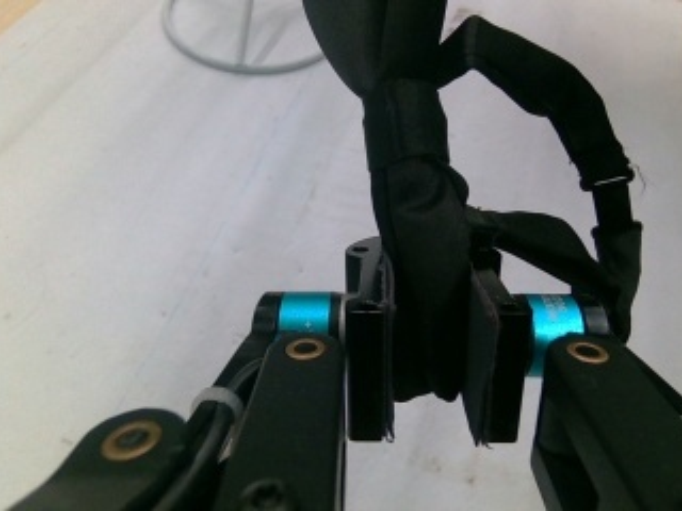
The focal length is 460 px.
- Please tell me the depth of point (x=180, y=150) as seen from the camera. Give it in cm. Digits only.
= 29.0
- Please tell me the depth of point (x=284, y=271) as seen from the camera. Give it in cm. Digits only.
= 25.2
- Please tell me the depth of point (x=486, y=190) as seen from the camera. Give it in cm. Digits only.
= 28.7
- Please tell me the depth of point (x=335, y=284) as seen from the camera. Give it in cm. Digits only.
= 24.9
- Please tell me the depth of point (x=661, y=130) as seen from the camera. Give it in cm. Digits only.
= 32.7
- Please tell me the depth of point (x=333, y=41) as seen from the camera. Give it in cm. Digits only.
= 8.7
